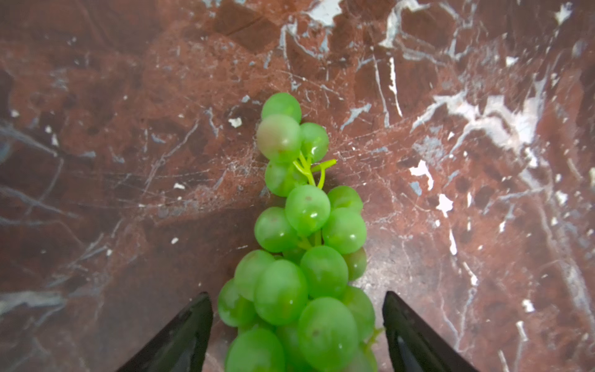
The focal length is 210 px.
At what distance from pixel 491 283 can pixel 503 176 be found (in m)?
0.061

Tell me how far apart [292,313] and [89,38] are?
0.497ft

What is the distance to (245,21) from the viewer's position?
0.112m

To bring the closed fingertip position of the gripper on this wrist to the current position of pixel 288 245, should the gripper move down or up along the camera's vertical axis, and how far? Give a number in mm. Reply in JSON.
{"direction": "up", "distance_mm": 28}

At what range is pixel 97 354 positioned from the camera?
0.102 meters

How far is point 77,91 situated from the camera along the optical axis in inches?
4.02

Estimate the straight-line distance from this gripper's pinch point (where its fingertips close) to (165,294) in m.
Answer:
0.066

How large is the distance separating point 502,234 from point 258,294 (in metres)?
0.151

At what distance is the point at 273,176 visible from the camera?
94mm

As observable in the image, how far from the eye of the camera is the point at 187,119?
0.108 meters

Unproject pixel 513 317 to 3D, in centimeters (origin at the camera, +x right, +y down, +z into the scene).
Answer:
(13.4, 7.6, 12.8)

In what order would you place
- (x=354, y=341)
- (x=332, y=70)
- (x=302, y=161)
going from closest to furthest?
1. (x=354, y=341)
2. (x=302, y=161)
3. (x=332, y=70)

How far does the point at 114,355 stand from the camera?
103mm

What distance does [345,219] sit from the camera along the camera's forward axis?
0.270ft

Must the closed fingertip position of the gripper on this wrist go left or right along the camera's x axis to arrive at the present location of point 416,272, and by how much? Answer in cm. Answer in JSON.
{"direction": "right", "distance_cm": 7.1}

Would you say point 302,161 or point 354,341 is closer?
point 354,341

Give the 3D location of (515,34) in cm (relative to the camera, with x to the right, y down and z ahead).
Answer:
(13.8, -8.8, 13.1)

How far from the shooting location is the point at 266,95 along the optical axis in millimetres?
113

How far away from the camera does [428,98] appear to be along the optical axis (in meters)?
0.124

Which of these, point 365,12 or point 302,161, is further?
point 365,12

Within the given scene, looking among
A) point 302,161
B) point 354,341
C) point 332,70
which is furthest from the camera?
point 332,70

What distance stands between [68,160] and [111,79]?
0.139 feet

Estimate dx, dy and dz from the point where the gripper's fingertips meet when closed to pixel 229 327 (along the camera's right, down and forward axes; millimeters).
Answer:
(-34, 18, 14)

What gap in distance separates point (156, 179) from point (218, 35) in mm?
77

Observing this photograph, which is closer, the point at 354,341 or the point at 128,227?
the point at 354,341

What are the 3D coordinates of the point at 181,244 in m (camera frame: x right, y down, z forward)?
(-0.059, 0.028, 0.107)

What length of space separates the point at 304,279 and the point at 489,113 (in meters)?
0.148
